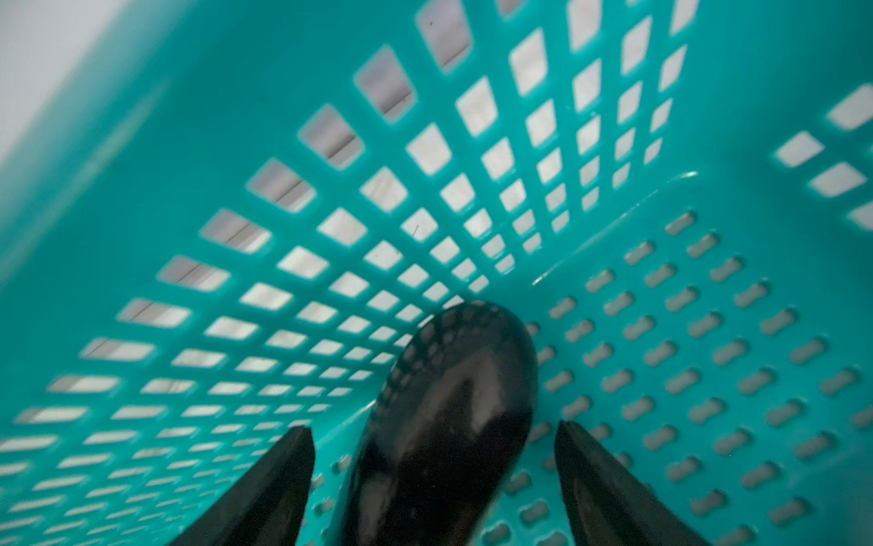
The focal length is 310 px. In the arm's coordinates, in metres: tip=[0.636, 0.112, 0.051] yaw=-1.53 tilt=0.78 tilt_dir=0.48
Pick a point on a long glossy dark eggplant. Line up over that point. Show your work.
Long glossy dark eggplant: at (448, 417)
Spot straight below the gripper: (427, 438)
Gap right in the image ≈ 0.009 m
Gap up in the image ≈ 0.009 m
Image right, in the arm's axes = (cos(yaw), sin(yaw)) = (cos(-1.53), sin(-1.53)) = (0.041, -0.999)
Image up, in the arm's axes = (-sin(yaw), cos(yaw)) = (0.999, 0.041)
Move = gap right × image right + gap up × image up = 0.009 × (0.041, -0.999) + 0.009 × (0.999, 0.041) = (0.009, -0.009) m
Goal = tip + move = (0.636, 0.112) + (0.009, -0.009) = (0.645, 0.103) m
Length of the move = √(0.009² + (-0.009)²) = 0.013 m
Lined up before moving (within 0.02 m)? 0.013 < 0.02, so yes
